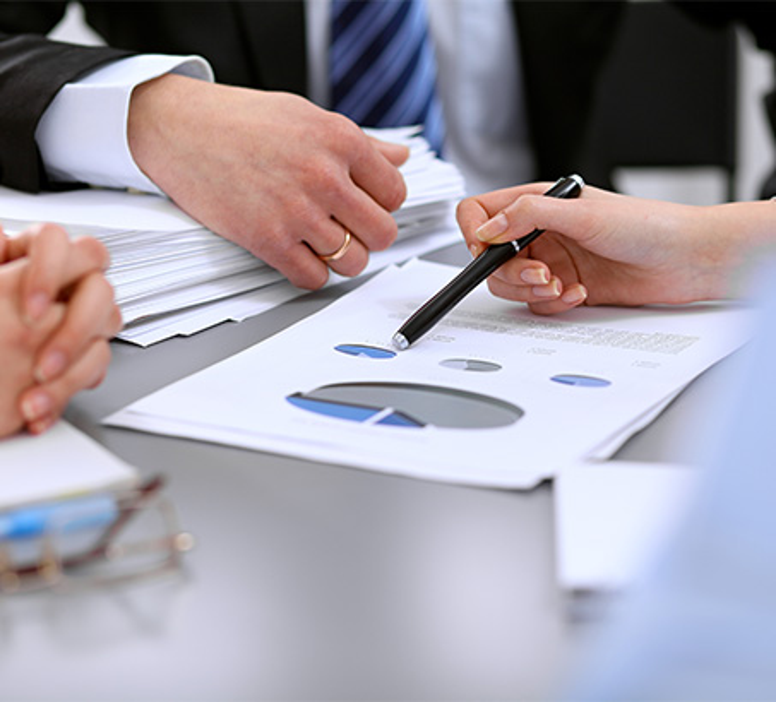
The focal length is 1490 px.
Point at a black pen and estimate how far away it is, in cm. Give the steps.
Pixel: (475, 274)
Opposite edges: (394, 345), (581, 178)
Size in the image = sqrt((581 - 394)**2 + (345 - 178)**2) = 251 px
Real size ~ 12.4 cm
Distance from the camera = focal length * real size / size in the image = 1490 * 12.4 / 251 = 73.6 cm
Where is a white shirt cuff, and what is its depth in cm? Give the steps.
Pixel: (103, 122)
Opposite edges: (50, 177), (168, 57)
Size in the image = sqrt((168 - 50)**2 + (177 - 57)**2) = 168 px
Real size ~ 9.6 cm
Distance from the camera = focal length * real size / size in the image = 1490 * 9.6 / 168 = 85.1 cm
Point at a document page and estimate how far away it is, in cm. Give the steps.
Pixel: (446, 384)
Opposite edges: (107, 420), (744, 338)
Size in the image = sqrt((744 - 107)**2 + (420 - 338)**2) = 642 px
Real size ~ 28.3 cm
Distance from the camera = focal length * real size / size in the image = 1490 * 28.3 / 642 = 65.7 cm
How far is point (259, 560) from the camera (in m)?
0.536
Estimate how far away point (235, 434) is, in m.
0.615
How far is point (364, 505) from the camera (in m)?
0.568
